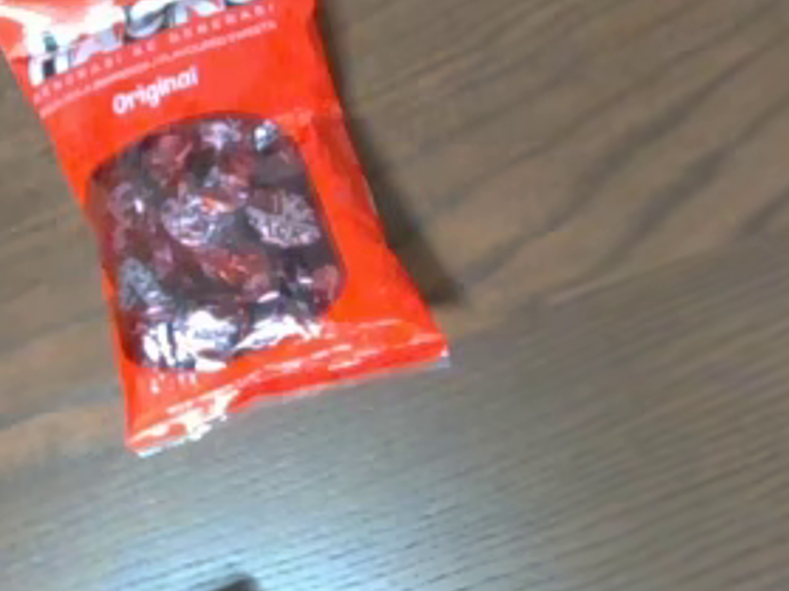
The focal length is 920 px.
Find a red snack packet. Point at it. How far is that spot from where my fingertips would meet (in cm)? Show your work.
Where the fingertips would meet: pixel (362, 530), depth ≈ 9.5 cm
Red snack packet: pixel (156, 29), depth ≈ 30.6 cm
Forward = object depth - fingertip depth = 30.6 - 9.5 = 21.1 cm
Right of the fingertips ≈ -6.9 cm
Down from the fingertips ≈ -8.9 cm
Straight-line distance = √(forward² + right² + down²) = √(21.1² + (-6.9)² + (-8.9)²) = 23.9 cm
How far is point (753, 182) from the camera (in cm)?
30.1
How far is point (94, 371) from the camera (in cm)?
32.5
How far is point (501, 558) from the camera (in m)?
0.303
